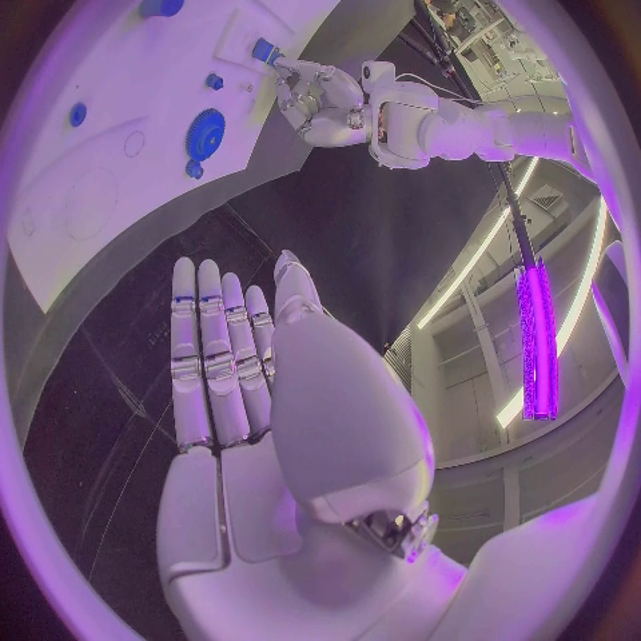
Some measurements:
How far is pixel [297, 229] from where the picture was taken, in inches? 34.5 in
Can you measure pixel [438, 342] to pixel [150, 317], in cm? 339.5 cm
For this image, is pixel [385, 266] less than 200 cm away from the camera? Yep
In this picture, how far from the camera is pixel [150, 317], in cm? 55.8 cm
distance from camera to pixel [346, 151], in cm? 68.6 cm
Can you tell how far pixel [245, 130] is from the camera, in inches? 9.2 in
